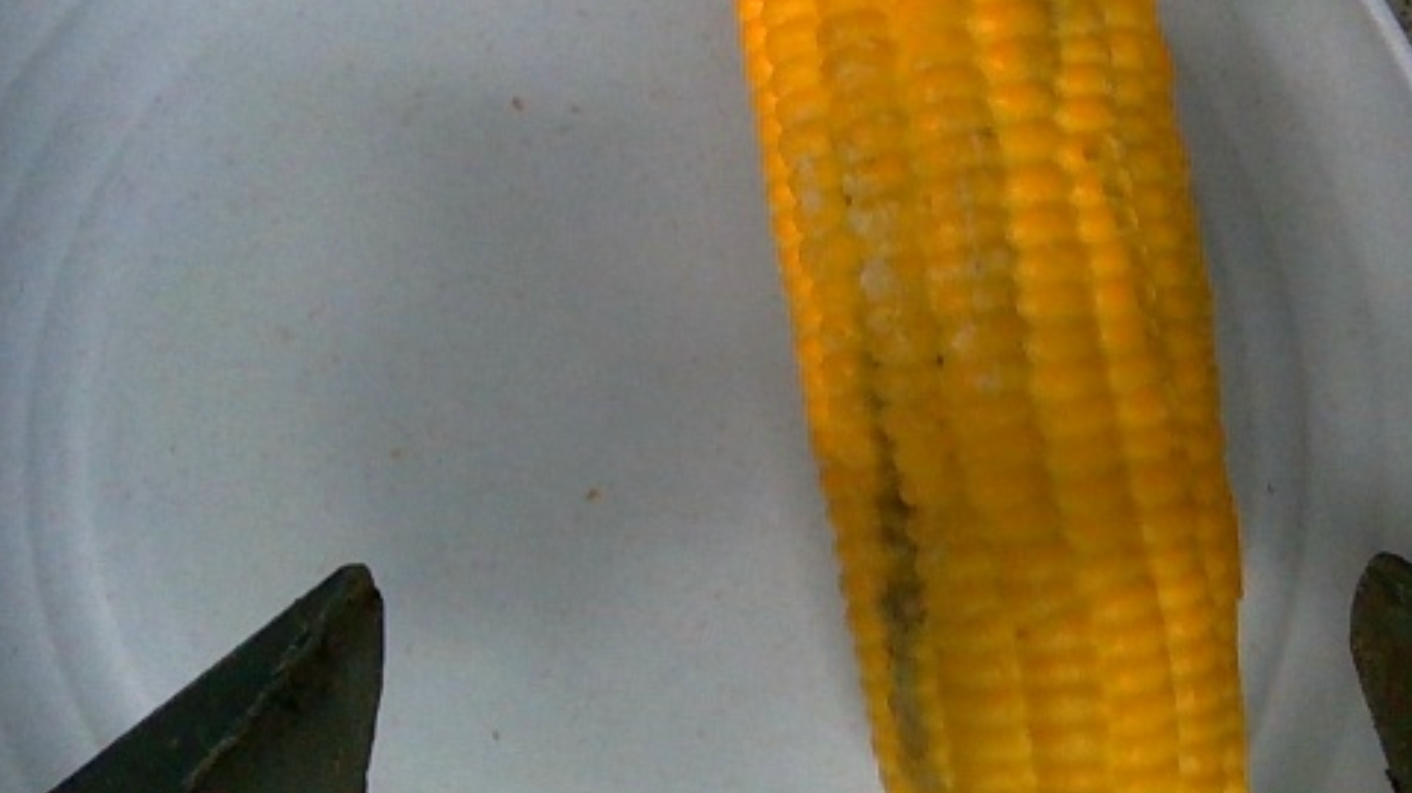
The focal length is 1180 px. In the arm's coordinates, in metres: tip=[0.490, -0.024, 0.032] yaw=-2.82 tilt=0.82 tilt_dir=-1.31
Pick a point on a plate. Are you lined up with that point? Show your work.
Plate: at (290, 190)
Where the gripper would land if lowered vertically: (793, 627)
Error right in the image ≈ -0.072 m
Error up in the image ≈ 0.058 m
Image right, in the arm's axes = (cos(yaw), sin(yaw)) = (cos(-2.82), sin(-2.82)) = (-0.949, -0.316)
Image up, in the arm's axes = (-sin(yaw), cos(yaw)) = (0.316, -0.949)
Move = error right × image right + error up × image up = -0.072 × (-0.949, -0.316) + 0.058 × (0.316, -0.949) = (0.087, -0.032) m
Goal = tip + move = (0.490, -0.024) + (0.087, -0.032) = (0.577, -0.056) m
Distance to move = √(0.087² + (-0.032)²) = 0.093 m
Lined up (within 0.02 m)? 0.093 ≥ 0.02, so no
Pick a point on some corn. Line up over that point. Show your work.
Corn: at (959, 72)
Where the gripper would land if lowered vertically: (793, 627)
Error right in the image ≈ 0.011 m
Error up in the image ≈ 0.053 m
Image right, in the arm's axes = (cos(yaw), sin(yaw)) = (cos(-2.82), sin(-2.82)) = (-0.949, -0.316)
Image up, in the arm's axes = (-sin(yaw), cos(yaw)) = (0.316, -0.949)
Move = error right × image right + error up × image up = 0.011 × (-0.949, -0.316) + 0.053 × (0.316, -0.949) = (0.006, -0.054) m
Goal = tip + move = (0.490, -0.024) + (0.006, -0.054) = (0.496, -0.078) m
Distance to move = √(0.006² + (-0.054)²) = 0.054 m
Already lined up (within 0.02 m)? 0.054 ≥ 0.02, so no
